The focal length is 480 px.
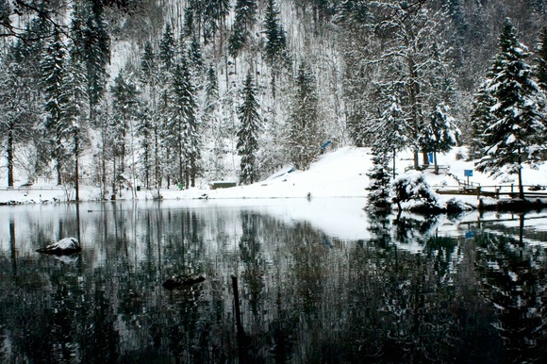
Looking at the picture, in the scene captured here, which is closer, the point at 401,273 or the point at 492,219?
the point at 401,273

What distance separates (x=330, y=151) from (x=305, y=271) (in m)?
65.2

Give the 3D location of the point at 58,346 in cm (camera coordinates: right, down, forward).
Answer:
(-425, 326, 925)

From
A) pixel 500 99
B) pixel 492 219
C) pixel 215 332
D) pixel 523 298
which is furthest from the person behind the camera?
pixel 500 99

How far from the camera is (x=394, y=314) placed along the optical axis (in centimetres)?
1079

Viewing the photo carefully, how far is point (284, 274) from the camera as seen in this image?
15.5 metres

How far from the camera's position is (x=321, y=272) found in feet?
51.4

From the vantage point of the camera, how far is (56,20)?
5493 millimetres

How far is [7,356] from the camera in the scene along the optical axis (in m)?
8.72

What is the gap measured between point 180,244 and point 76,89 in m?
44.4

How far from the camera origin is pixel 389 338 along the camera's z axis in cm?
926

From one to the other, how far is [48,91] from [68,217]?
26.2 metres

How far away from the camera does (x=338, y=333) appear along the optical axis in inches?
378

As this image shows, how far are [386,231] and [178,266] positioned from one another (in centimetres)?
1362

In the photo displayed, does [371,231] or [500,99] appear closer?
[371,231]

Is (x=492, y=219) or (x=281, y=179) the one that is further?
(x=281, y=179)

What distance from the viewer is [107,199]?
219ft

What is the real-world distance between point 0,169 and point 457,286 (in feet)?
269

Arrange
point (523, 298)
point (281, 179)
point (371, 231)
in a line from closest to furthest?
point (523, 298) < point (371, 231) < point (281, 179)

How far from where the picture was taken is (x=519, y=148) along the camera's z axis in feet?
127

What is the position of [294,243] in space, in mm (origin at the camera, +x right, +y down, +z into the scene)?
(1007, 2940, 22212)

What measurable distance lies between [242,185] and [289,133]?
1140 centimetres

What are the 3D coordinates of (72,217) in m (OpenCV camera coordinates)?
(-17.47, 3.17, 41.47)
